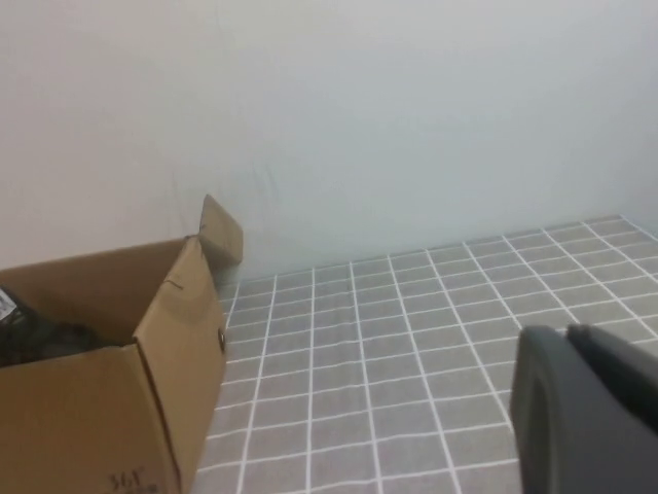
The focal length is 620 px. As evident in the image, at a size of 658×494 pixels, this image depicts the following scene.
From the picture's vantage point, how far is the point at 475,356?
53.3cm

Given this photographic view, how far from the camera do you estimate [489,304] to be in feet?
2.03

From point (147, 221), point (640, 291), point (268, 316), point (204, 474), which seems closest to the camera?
point (204, 474)

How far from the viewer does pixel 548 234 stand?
77.6 cm

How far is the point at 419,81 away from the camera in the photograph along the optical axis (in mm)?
726

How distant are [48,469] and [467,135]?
1.877 ft

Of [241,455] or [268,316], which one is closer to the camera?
[241,455]

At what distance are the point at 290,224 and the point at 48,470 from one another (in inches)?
17.66

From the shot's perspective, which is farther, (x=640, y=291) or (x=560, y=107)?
(x=560, y=107)

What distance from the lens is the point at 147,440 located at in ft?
1.31

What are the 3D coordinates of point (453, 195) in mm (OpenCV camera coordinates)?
(169, -75, 785)

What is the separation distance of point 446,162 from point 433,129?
0.05 meters

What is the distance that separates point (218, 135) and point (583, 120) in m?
0.44

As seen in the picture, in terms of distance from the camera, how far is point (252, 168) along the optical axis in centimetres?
76.6

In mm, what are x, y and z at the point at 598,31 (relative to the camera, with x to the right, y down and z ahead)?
(315, -253, 707)

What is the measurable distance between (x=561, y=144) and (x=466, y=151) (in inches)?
4.55

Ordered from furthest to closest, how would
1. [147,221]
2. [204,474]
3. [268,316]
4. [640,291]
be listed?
[147,221]
[268,316]
[640,291]
[204,474]

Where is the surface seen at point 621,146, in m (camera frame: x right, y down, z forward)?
(0.368, -0.132, 0.763)

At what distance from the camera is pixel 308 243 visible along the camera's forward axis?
80.3cm

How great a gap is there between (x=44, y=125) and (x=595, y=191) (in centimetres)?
68.0

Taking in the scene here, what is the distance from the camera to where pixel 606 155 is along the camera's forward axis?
2.520 ft

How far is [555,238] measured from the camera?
75.7 centimetres

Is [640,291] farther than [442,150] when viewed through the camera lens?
No
